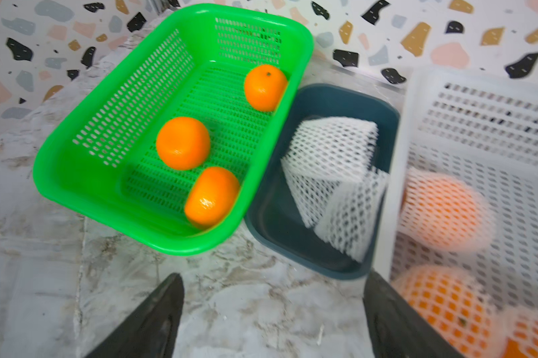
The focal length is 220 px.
1. From where this photo was taken, how far away is the green basket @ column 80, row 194? No need to be exact. Spell it out.
Twenty-five centimetres.
2. Estimate the straight-line distance from the gripper tips to the netted oranges. No need to be exact. Spell it out.
Twenty-three centimetres.
3. Is the green basket to the gripper's left or to its right?
Left.
